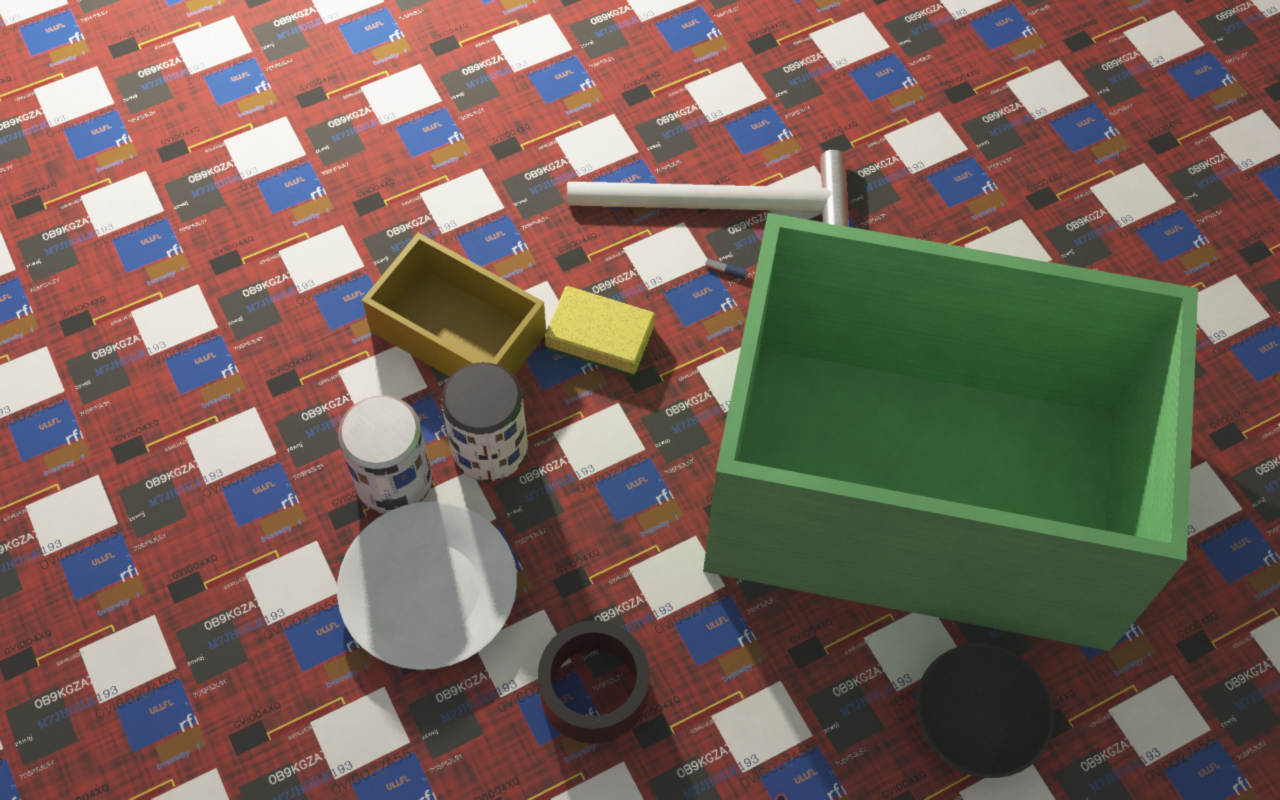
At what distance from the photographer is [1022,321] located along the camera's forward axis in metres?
1.449

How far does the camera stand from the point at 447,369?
1.559 meters

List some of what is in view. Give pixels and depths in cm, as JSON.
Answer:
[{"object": "plate", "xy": [426, 585], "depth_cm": 146.3}, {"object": "bowl", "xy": [984, 710], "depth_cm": 141.4}]

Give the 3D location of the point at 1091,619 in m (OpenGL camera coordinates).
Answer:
(0.399, -0.194, -1.391)

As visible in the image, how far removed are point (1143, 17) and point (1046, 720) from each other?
33.83 inches

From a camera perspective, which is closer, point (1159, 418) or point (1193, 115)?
point (1159, 418)

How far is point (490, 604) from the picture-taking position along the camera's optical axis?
4.749 feet

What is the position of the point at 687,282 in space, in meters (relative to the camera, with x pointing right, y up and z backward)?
(0.049, 0.121, -1.627)

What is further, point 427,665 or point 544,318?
point 544,318

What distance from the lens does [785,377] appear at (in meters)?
1.572

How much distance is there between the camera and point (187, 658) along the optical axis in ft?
4.695

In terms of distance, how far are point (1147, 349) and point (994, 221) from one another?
27.7 centimetres

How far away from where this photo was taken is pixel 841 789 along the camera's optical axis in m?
1.383

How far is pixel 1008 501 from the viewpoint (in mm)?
1512

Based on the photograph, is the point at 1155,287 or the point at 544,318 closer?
the point at 1155,287

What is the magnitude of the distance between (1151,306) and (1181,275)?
280mm

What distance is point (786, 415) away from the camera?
5.093 feet

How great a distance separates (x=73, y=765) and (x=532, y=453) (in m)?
0.499
